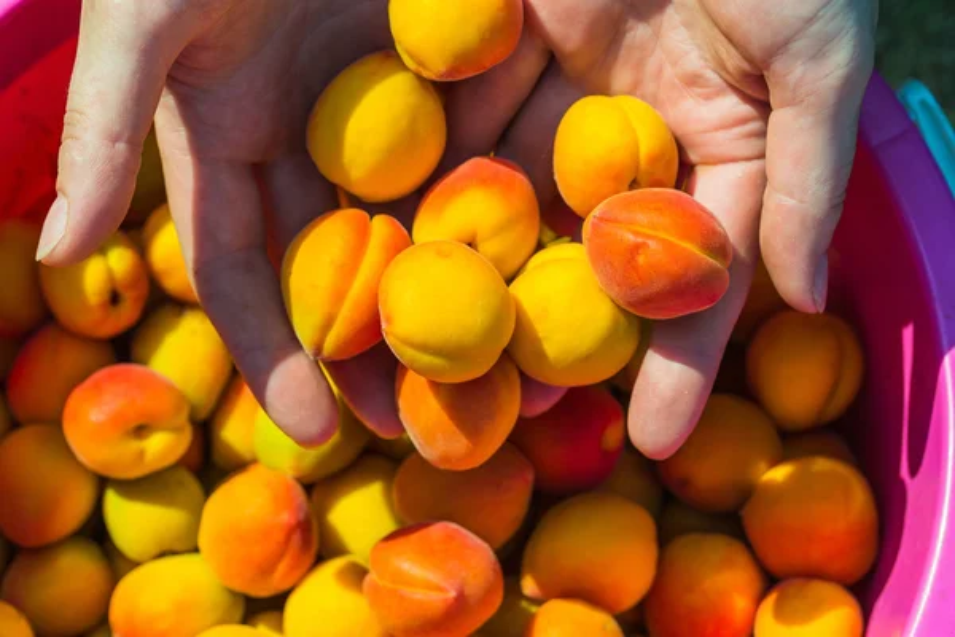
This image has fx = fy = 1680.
<question>What is the maximum extent of the apricot at [339, 281]?
[1] 7.0 centimetres [2] 4.3 centimetres</question>
<answer>[2]</answer>
<question>Measure the width of the orange apricot at [658, 252] from the image.
[1] 4.2 centimetres [2] 10.8 centimetres [3] 17.2 centimetres [4] 6.7 centimetres</question>
<answer>[1]</answer>
<question>Depth estimate for the apricot at [339, 281], please.
[1] 46.9 centimetres [2] 84.3 centimetres [3] 151.4 centimetres</question>
<answer>[1]</answer>
